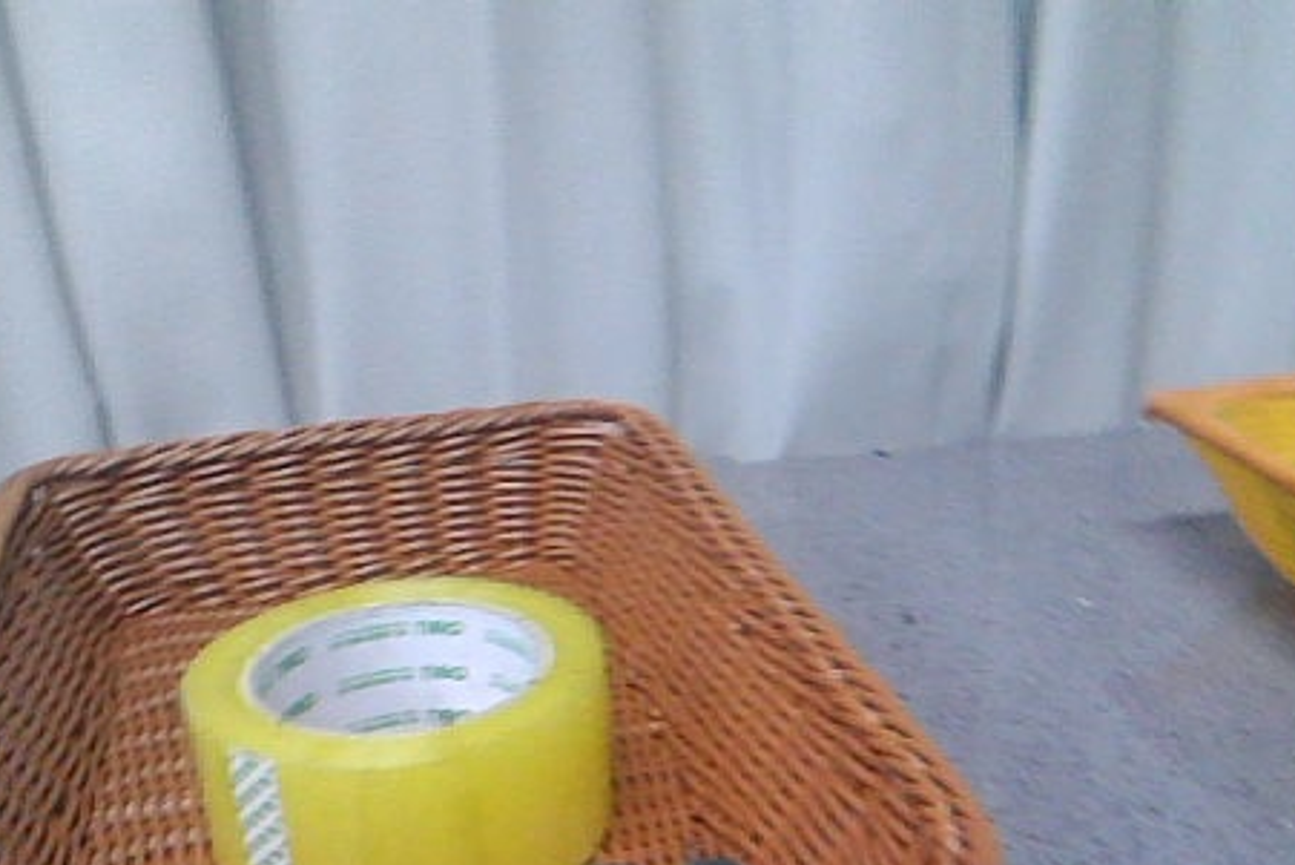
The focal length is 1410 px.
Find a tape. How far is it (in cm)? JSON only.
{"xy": [351, 806], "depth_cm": 32.9}
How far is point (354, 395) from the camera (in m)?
0.656
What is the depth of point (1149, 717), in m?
0.469
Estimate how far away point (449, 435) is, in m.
0.544
